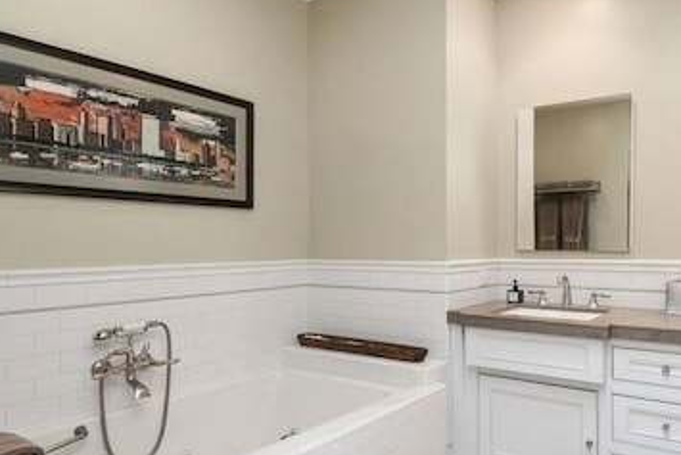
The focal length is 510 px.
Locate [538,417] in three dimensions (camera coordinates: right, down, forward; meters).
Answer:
(0.90, 0.87, 2.16)

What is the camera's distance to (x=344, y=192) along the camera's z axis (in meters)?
2.95

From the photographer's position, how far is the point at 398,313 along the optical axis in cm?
264

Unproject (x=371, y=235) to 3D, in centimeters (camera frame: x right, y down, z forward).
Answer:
(19, 4, 281)

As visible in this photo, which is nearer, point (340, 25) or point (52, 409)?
point (52, 409)

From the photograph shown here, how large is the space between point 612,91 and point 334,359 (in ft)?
6.63

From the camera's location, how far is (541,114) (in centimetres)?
268

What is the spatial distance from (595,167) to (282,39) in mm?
1895

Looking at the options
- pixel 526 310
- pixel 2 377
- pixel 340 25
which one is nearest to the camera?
pixel 2 377

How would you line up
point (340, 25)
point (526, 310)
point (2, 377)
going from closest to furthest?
point (2, 377) → point (526, 310) → point (340, 25)

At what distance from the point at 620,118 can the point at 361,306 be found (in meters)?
1.71

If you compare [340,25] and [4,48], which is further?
[340,25]

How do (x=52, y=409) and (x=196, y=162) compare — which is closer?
(x=52, y=409)

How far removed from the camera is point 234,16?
9.23 feet

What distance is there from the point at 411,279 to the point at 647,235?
122 centimetres

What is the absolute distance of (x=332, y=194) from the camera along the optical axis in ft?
9.87

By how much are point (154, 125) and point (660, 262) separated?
2459 mm

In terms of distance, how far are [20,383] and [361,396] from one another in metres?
1.30

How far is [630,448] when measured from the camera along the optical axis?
186 cm

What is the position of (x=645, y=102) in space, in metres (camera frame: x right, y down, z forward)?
(1.54, -0.63, 2.30)

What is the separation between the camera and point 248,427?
2.70m

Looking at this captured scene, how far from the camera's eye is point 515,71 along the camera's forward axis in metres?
2.80

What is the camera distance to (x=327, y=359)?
270 centimetres
